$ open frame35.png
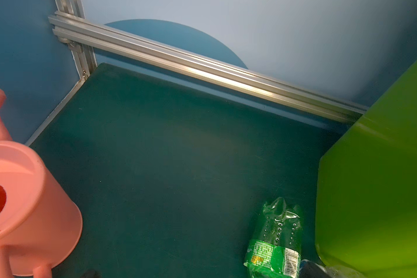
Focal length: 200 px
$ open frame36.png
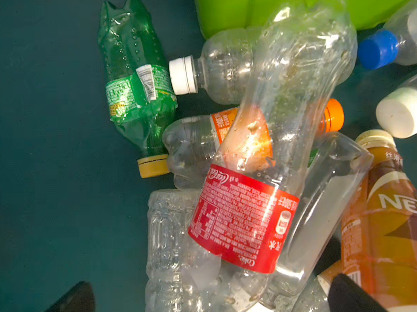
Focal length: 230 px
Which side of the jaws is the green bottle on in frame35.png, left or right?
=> right
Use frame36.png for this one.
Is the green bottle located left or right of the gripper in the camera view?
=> left
